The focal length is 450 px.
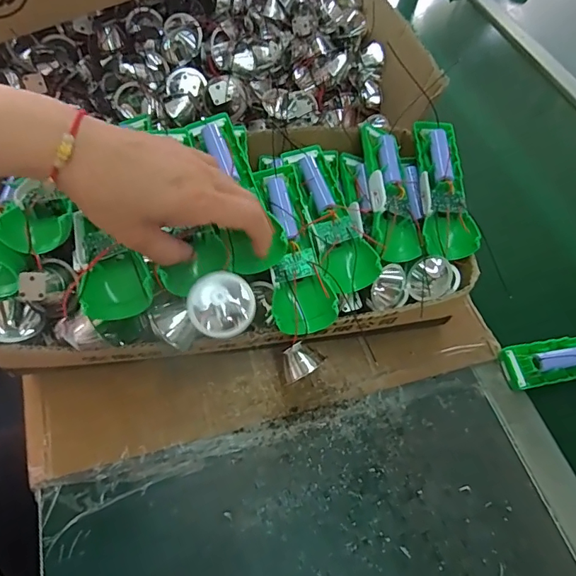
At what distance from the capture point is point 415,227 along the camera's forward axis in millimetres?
422

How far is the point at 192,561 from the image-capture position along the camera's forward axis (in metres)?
0.34

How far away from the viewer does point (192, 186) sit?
0.876 ft

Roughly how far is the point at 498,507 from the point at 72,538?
0.33 meters

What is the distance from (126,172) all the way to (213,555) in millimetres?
281

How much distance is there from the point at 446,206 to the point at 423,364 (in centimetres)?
14.9

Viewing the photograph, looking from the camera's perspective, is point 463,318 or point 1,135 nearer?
point 1,135

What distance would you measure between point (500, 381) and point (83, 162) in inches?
15.57

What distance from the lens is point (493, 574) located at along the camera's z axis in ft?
1.14

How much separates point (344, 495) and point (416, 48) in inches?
18.12

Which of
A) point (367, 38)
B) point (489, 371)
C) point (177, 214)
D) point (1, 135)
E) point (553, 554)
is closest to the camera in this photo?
point (1, 135)

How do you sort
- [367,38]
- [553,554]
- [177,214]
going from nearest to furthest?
1. [177,214]
2. [553,554]
3. [367,38]

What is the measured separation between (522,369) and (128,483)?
0.36 metres

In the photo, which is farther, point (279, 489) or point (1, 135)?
point (279, 489)

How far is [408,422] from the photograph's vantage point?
0.41 m

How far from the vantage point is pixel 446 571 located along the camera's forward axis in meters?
0.35

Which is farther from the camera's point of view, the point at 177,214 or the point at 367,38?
the point at 367,38

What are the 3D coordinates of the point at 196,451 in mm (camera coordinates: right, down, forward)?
(-76, 136, 375)

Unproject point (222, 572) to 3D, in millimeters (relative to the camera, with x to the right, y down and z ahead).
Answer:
(-48, 210, 334)

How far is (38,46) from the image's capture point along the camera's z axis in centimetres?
46.1

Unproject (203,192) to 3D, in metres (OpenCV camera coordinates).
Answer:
(-0.050, -0.056, 0.269)

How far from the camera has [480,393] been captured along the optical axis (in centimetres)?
42.4

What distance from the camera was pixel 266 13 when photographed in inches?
19.77
